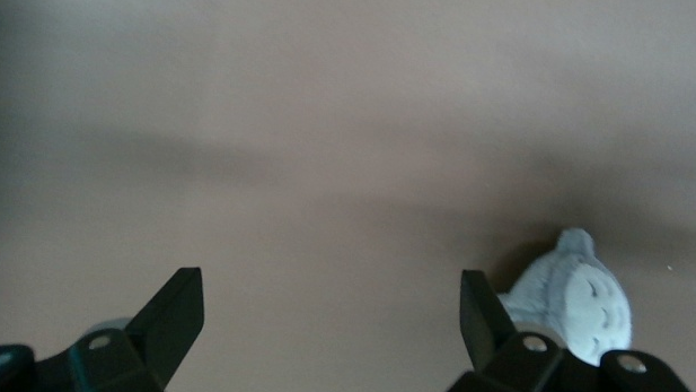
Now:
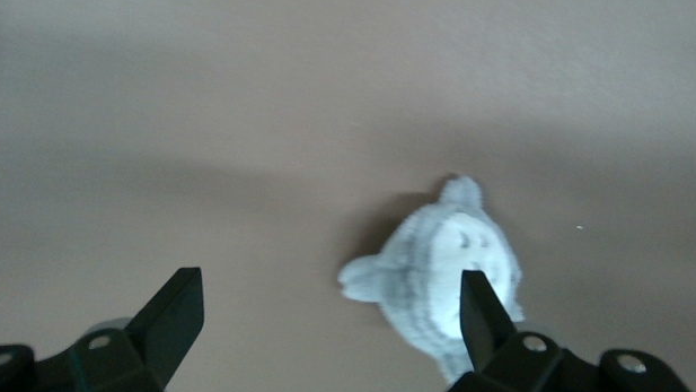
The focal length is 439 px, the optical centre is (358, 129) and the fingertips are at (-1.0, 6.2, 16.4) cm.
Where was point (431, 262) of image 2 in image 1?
[567, 309]
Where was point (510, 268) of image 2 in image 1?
[629, 312]
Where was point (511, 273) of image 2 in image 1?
[631, 317]
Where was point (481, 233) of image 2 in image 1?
[604, 282]
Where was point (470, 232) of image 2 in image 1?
[596, 281]
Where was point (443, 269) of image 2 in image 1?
[578, 315]
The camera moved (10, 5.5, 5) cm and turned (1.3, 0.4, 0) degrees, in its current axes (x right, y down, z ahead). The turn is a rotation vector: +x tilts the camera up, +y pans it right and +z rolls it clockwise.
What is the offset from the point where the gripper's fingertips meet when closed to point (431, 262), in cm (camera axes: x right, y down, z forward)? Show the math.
In image 1: (567, 309)
Lens distortion: small
Corrected for the turn = (567, 309) rotated by (-1.3, -0.4, 0) degrees = (565, 320)
Parallax in x = 565 - 431 = 134 px
Pixels from centre = 565 - 358 = 207 px
Depth = (focal length * move right - pixels from centre * move ahead) / parallax = (439 * 10 - 207 * 5) / 134 = (4390 - 1035) / 134 = 3355 / 134 = 25.0 cm
Right of the camera = (x - centre x) * depth / focal length = (431 - 358) * 25.0 / 439 = 4.2 cm
Down from the camera = (y - centre y) * depth / focal length = (262 - 129) * 25.0 / 439 = 7.6 cm
From the fingertips = (right, down, depth) - fingertips = (4.2, 7.6, 25.0) - (-1.0, 6.2, 16.4) = (5.2, 1.4, 8.6) cm
Between the fingers? no
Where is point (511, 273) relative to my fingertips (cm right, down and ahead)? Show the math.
In image 1: (631, 317)
Lens distortion: small
Corrected for the turn = (631, 317) rotated by (-1.3, -0.4, 0) degrees = (629, 328)
Parallax in x = 629 - 511 = 118 px
Pixels from centre = 629 - 358 = 271 px
Depth = (focal length * move right - pixels from centre * move ahead) / parallax = (439 * 10 - 271 * 5) / 118 = (4390 - 1355) / 118 = 3035 / 118 = 25.7 cm
Right of the camera = (x - centre x) * depth / focal length = (511 - 358) * 25.7 / 439 = 9.0 cm
Down from the camera = (y - centre y) * depth / focal length = (273 - 129) * 25.7 / 439 = 8.4 cm
From the fingertips = (right, down, depth) - fingertips = (9.0, 8.4, 25.7) - (-1.0, 6.2, 16.4) = (10.0, 2.2, 9.3) cm
Between the fingers? no
